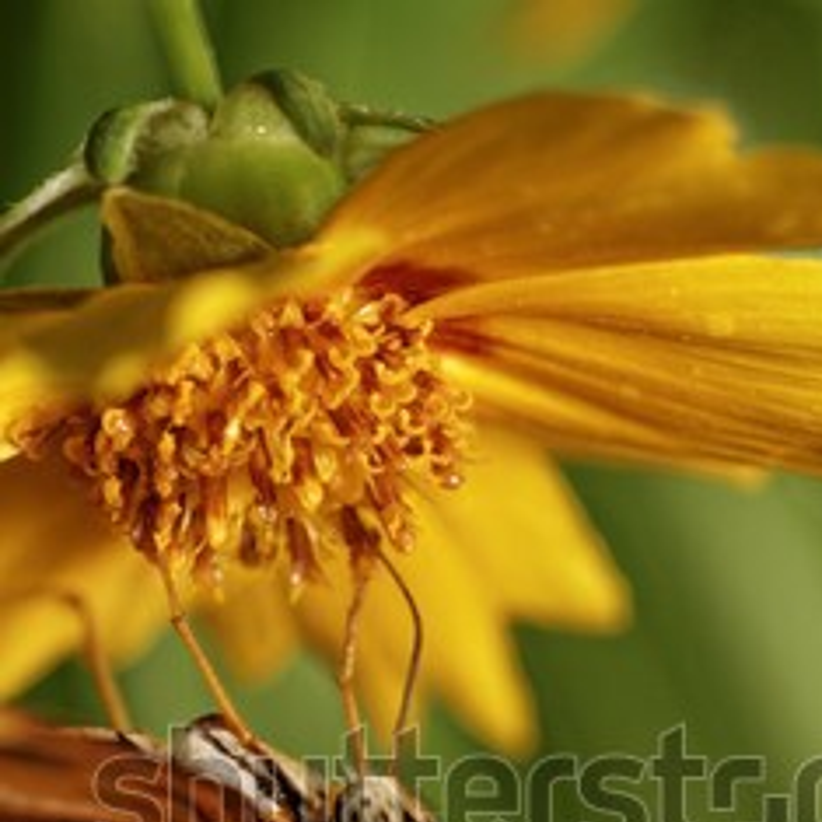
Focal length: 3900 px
[request] wondering how long the flower disc florets is
In cm, please.
[reply] 1.5 cm
[request] distance from camera to the yellow petal at column 610, row 194 (cm)?
[reply] 11.1 cm
[request] Can you tell how far the flower disc florets is from the camera (cm)?
[reply] 13.0 cm
